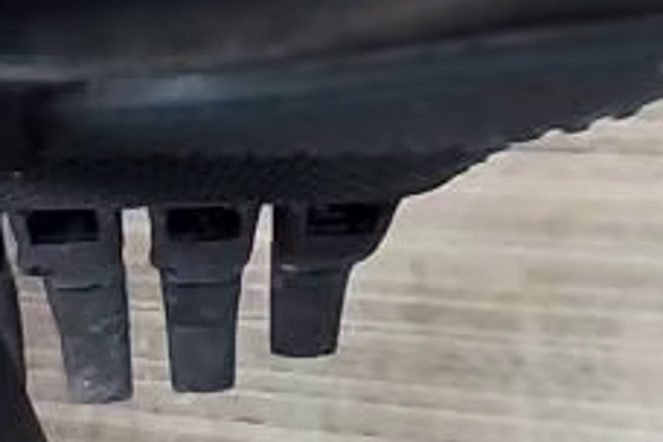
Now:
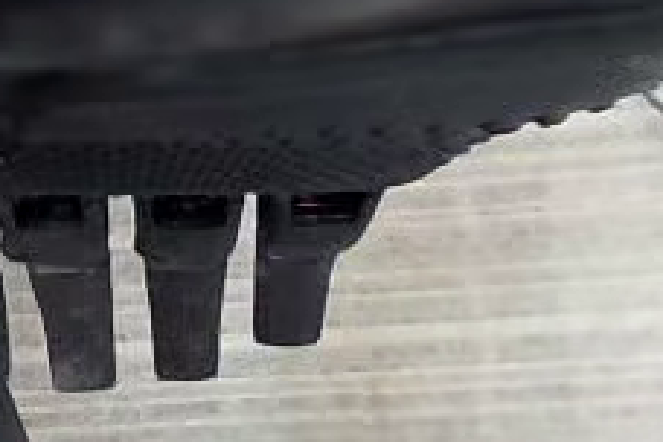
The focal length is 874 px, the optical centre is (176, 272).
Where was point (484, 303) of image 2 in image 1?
[525, 439]
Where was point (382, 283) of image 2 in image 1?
[420, 398]
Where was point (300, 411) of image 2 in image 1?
out of view
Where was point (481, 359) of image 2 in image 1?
out of view
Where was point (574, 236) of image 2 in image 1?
[635, 384]
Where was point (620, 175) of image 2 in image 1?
out of view
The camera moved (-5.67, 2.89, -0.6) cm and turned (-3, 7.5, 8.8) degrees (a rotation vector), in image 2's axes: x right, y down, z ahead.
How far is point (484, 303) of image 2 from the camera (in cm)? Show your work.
In image 1: (525, 439)
Lens distortion: small
Corrected for the turn = (525, 439) rotated by (3, -7.5, -8.8) degrees = (413, 342)
Shift in x = 413 − 484 = -71 px
Pixels from centre = 413 − 176 = 237 px
Depth = (focal length × move right − pixels from centre × move ahead) / shift = (874 × (-5.67) − 237 × (-0.6)) / (-71) = (-4955.58 − (-142.2)) / (-71) = -4813.38 / (-71) = 67.8 cm
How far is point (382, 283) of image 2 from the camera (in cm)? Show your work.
In image 1: (420, 398)
Lens distortion: small
Corrected for the turn = (420, 398) rotated by (3, -7.5, -8.8) degrees = (312, 320)
Shift in x = 312 − 382 = -70 px
Pixels from centre = 312 − 176 = 136 px
Depth = (focal length × move right − pixels from centre × move ahead) / shift = (874 × (-5.67) − 136 × (-0.6)) / (-70) = (-4955.58 − (-81.6)) / (-70) = -4873.98 / (-70) = 69.6 cm
